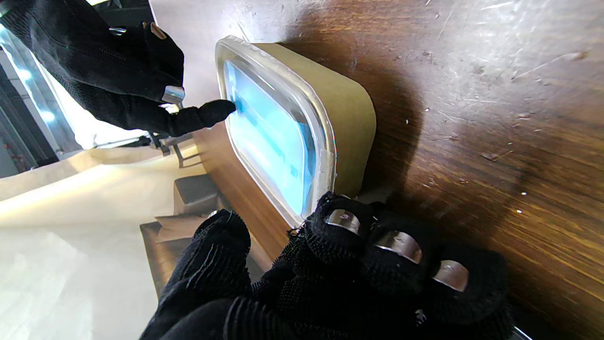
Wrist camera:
the spot at pixel (554, 70)/the spot at pixel (15, 128) farther from lens: The spot at pixel (15, 128).
the spot at pixel (572, 214) camera depth: 3.6 inches.
lens-to-spot at pixel (266, 111) distance: 7.2 inches.
depth of the spot at pixel (451, 43): 4.2 inches.
